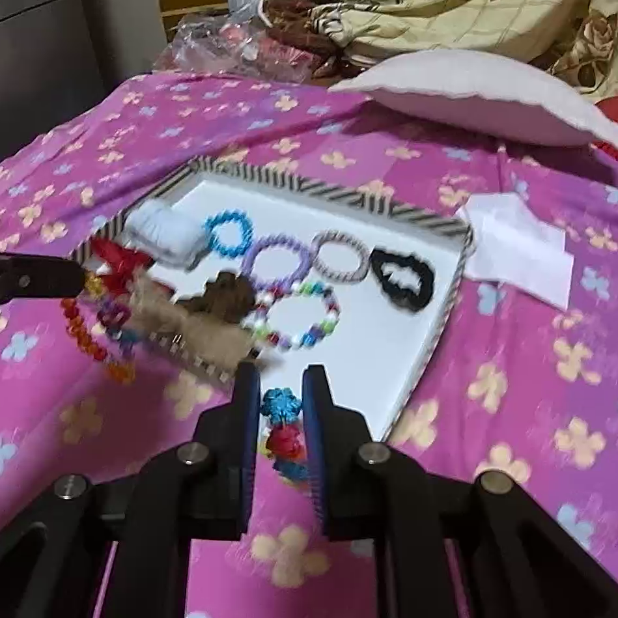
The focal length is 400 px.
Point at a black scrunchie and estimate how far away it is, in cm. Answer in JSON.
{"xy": [402, 295], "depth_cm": 31.9}
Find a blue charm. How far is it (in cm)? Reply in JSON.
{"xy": [232, 217], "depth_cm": 42.7}
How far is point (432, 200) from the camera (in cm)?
42.6
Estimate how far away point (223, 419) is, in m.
0.094
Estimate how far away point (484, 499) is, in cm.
6.0
